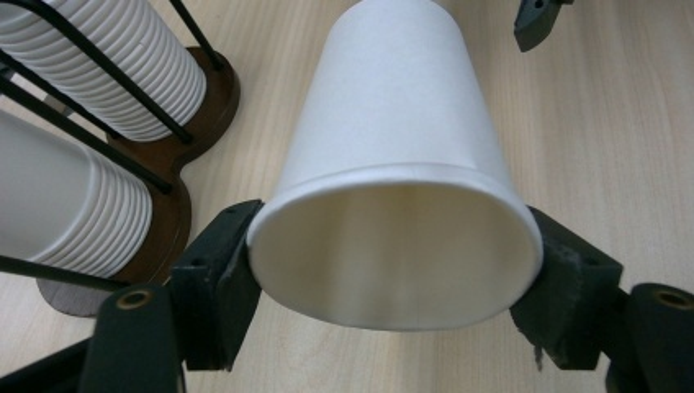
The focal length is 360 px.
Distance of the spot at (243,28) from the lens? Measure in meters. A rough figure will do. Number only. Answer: 0.30
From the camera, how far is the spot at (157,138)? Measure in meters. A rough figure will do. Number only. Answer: 0.24
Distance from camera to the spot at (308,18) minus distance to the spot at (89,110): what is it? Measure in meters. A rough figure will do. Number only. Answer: 0.06
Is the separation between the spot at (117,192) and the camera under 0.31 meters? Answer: yes
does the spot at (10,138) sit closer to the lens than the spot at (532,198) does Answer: yes
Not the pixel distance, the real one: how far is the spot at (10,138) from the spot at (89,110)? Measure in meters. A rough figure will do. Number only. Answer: 0.08
